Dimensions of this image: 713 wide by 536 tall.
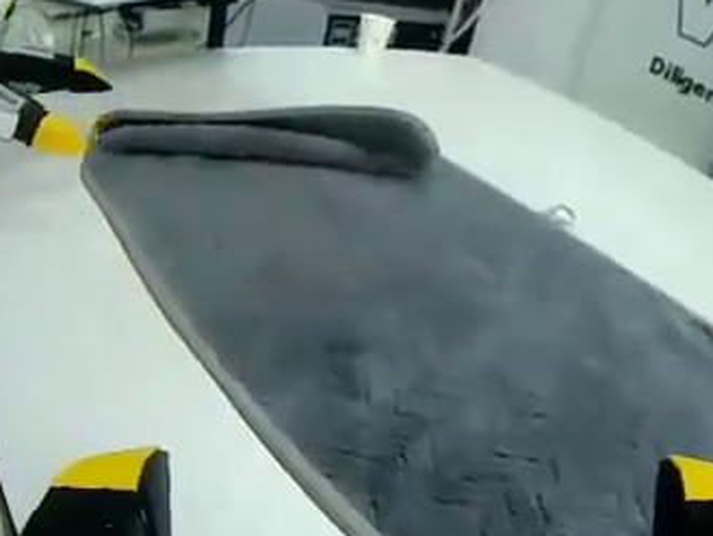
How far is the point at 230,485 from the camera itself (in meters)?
0.172

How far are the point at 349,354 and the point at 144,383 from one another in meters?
0.107

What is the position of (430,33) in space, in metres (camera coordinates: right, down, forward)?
(0.448, -1.495, 2.633)

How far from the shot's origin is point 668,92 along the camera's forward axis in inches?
79.06

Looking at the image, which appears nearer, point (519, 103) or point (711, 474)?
point (711, 474)

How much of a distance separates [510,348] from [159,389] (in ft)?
0.643

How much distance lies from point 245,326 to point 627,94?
2.726 m

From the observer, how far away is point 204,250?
0.907ft

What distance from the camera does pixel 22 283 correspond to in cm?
22.9

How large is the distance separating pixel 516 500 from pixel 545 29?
2825 mm

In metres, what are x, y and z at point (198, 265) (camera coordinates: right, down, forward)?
(-0.096, -0.001, 0.266)

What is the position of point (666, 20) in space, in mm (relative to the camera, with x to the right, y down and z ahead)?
(1708, -1388, 1856)

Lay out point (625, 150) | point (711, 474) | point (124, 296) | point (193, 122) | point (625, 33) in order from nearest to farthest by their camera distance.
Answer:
1. point (711, 474)
2. point (124, 296)
3. point (193, 122)
4. point (625, 150)
5. point (625, 33)

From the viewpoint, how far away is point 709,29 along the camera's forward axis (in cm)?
169.4

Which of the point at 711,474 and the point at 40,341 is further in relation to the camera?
the point at 40,341

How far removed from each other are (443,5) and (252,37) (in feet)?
4.424

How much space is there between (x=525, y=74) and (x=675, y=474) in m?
2.877

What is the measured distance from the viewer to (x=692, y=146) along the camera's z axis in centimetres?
200.0

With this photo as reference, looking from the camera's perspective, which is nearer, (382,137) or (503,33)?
(382,137)

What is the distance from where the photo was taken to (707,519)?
6.7cm

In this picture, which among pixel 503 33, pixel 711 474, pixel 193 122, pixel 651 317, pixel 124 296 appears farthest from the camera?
pixel 503 33

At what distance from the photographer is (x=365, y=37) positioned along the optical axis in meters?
0.848

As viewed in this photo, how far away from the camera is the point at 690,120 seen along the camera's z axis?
6.445 ft
